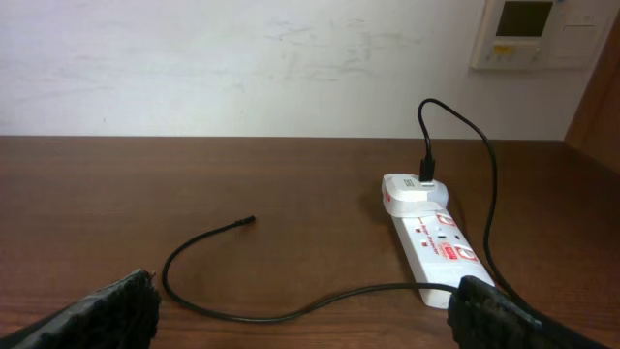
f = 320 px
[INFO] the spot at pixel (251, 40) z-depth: 539 mm
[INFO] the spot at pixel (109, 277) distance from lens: 312 mm
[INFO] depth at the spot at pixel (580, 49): 561 mm
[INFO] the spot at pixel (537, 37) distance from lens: 543 mm
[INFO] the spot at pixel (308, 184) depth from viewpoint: 478 mm
